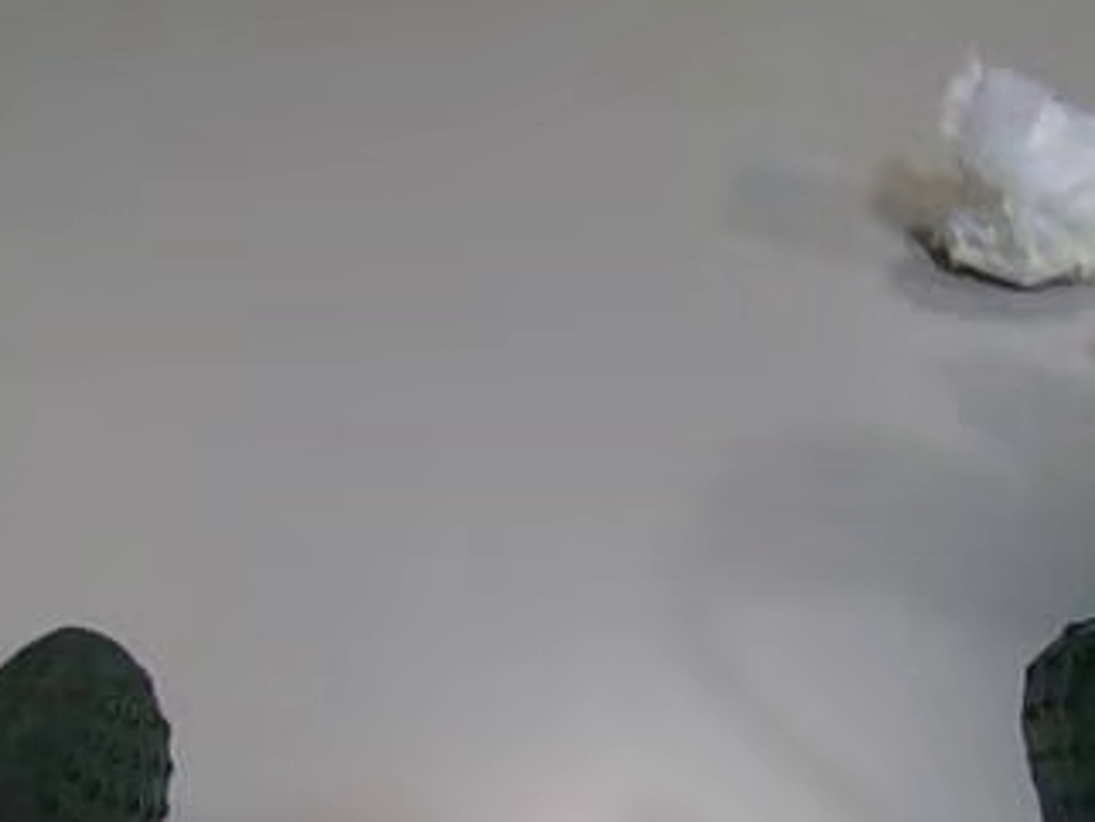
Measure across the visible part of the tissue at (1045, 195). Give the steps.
Actual span ≈ 4.5 cm
Edges: (1015, 287), (1073, 112)
Apparent span = √((1073 - 1015)² + (287 - 112)²) = 184 px
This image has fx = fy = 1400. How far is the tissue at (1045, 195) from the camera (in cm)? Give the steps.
Distance from the camera = focal length × actual span / apparent span = 1400 × 4.5 / 184 = 34.2 cm
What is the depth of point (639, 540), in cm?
26.6
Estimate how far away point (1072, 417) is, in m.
0.316
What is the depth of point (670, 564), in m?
0.261
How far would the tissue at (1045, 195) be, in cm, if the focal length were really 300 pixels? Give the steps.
Distance from the camera = focal length × actual span / apparent span = 300 × 4.5 / 184 = 7.3 cm
